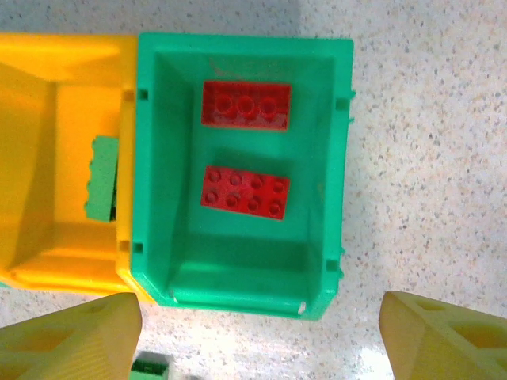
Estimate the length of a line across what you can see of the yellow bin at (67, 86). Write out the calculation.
Real span ≈ 17.3 cm
Opposite edges: (76, 36), (76, 291)
Apparent span = 291 - 36 = 255 px
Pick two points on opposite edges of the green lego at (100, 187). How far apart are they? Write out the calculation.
Real span ≈ 6.2 cm
Opposite edges: (99, 220), (103, 136)
Apparent span = √((103 - 99)² + (220 - 136)²) = 84 px
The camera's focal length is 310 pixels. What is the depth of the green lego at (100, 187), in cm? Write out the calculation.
Depth = focal length · real span / apparent span = 310 · 6.2 / 84 = 22.9 cm
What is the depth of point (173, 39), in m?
0.171
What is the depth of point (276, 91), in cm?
22.1
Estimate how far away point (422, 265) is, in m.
0.244
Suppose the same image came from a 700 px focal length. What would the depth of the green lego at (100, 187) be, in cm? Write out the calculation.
Depth = focal length · real span / apparent span = 700 · 6.2 / 84 = 51.7 cm
